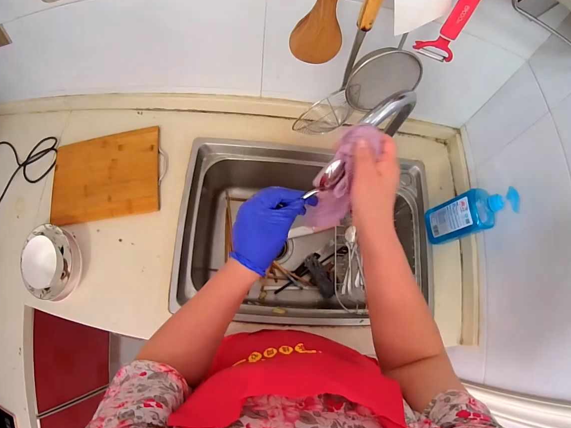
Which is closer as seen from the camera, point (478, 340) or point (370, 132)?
point (370, 132)

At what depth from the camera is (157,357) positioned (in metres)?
0.344

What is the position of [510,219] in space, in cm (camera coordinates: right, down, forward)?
(49.4, 1.8, 54.6)

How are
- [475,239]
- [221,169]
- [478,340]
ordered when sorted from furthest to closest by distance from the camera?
[221,169] > [475,239] > [478,340]

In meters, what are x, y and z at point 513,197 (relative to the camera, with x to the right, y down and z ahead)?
(0.445, -0.027, 0.480)

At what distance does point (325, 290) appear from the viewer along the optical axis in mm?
830

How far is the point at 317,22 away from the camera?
1.115 feet

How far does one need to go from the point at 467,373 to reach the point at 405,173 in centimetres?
56.4

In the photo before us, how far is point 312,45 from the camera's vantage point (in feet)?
1.240

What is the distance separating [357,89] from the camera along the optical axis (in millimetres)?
525

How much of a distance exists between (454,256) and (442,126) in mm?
372

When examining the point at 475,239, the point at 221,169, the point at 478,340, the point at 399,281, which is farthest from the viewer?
the point at 221,169

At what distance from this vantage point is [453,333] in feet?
2.173

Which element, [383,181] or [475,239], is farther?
[475,239]

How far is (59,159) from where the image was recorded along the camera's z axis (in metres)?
0.668

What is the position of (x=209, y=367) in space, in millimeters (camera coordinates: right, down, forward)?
(-102, 201, 361)

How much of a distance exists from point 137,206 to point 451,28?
72.2cm

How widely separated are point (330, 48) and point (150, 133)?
543 mm

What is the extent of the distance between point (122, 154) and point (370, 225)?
654 mm

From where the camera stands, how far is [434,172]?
777 millimetres

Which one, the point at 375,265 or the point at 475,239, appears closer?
the point at 375,265

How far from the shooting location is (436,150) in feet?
2.652

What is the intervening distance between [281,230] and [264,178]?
58.3cm
